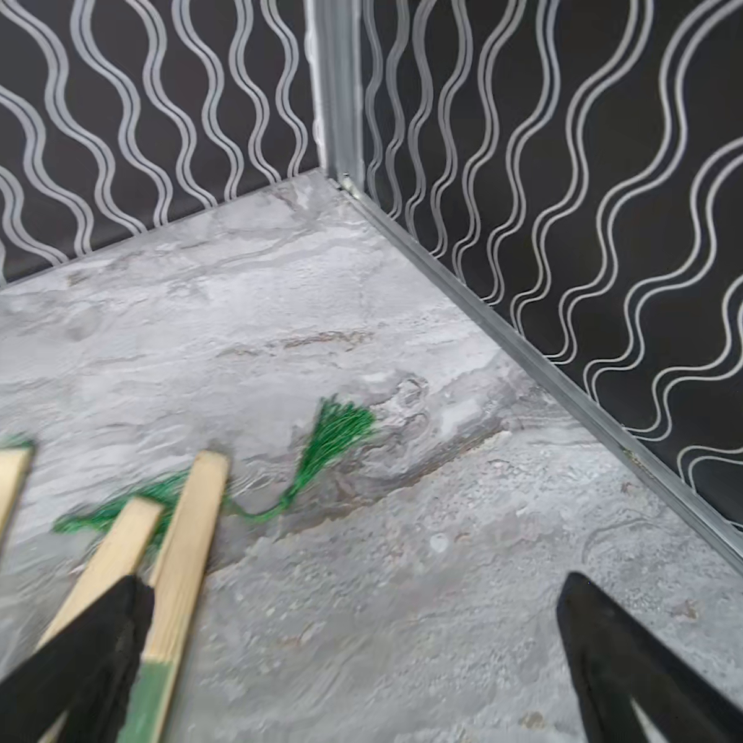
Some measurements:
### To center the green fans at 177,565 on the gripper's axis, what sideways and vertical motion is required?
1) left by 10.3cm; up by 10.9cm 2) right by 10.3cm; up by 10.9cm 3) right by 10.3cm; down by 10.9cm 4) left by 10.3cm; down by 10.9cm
4

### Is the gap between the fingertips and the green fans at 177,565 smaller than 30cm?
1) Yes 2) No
1

